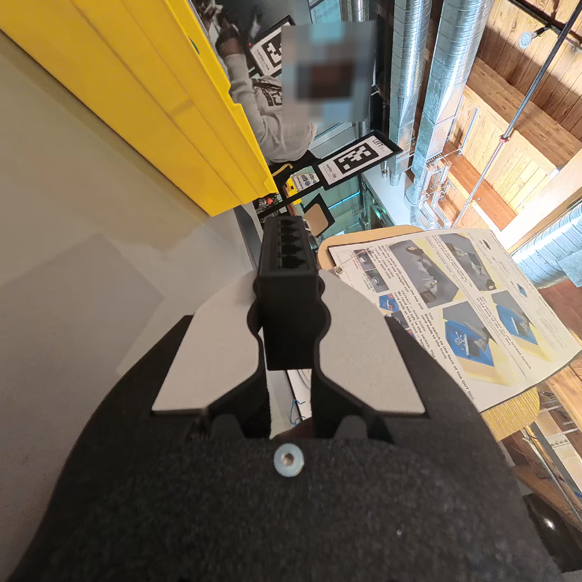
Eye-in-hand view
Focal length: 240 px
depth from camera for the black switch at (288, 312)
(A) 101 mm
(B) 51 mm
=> (A) 101 mm
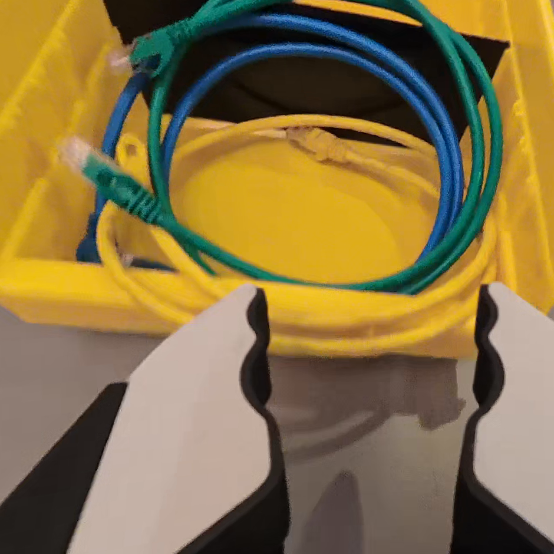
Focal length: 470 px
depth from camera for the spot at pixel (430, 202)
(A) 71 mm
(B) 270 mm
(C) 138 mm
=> (B) 270 mm
